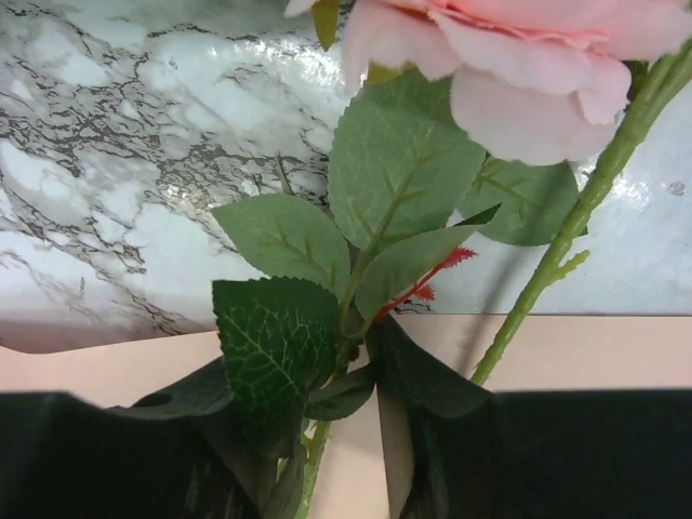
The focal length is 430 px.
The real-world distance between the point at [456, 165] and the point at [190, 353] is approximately 4.8 inches.
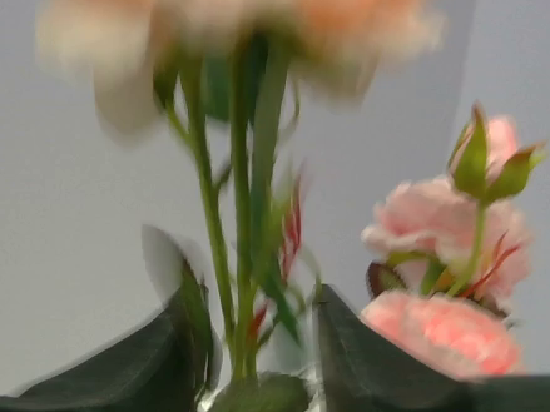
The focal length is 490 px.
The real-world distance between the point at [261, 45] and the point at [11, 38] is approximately 13.4 inches.
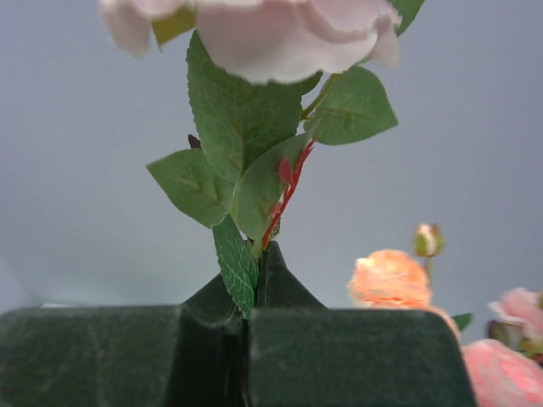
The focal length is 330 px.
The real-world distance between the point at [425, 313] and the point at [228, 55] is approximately 2.5 inches.
